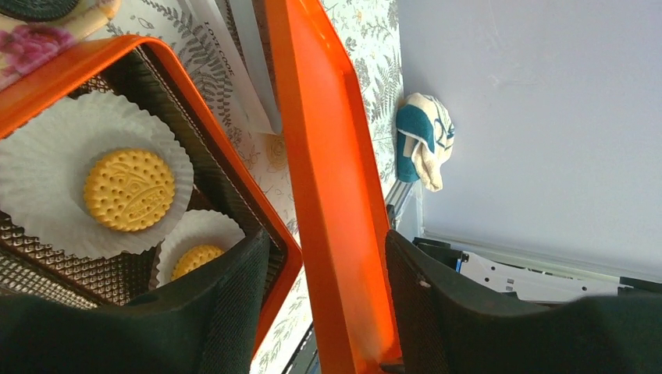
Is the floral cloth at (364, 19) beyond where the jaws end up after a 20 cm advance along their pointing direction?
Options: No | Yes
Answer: Yes
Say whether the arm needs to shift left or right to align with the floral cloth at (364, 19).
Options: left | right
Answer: right
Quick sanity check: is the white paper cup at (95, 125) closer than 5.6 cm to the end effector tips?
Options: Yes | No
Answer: No
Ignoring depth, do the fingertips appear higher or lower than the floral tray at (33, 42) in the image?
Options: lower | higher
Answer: lower
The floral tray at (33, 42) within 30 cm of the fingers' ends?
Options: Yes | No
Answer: Yes
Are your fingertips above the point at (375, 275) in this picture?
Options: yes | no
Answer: yes
